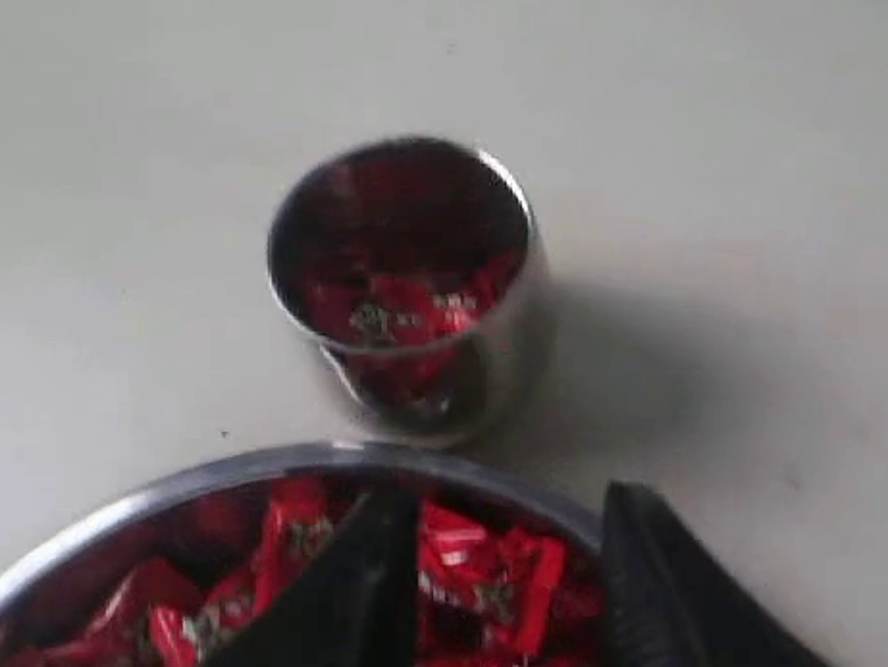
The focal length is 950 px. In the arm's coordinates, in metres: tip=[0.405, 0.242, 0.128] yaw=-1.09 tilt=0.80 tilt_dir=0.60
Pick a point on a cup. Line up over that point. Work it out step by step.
Cup: pixel (482, 374)
Spot straight below the gripper: (560, 650)
Offset right in the image ≈ -0.018 m
Offset up in the image ≈ 0.063 m
Image right, in the arm's axes = (cos(yaw), sin(yaw)) = (cos(-1.09), sin(-1.09)) = (0.462, -0.887)
Image up, in the arm's axes = (-sin(yaw), cos(yaw)) = (0.887, 0.462)
Move = offset right × image right + offset up × image up = -0.018 × (0.462, -0.887) + 0.063 × (0.887, 0.462) = (0.048, 0.045) m
New position = tip + move = (0.405, 0.242) + (0.048, 0.045) = (0.453, 0.287) m
Distance to move = √(0.048² + 0.045²) = 0.066 m
Lined up already (within 0.02 m)? 0.066 ≥ 0.02, so no
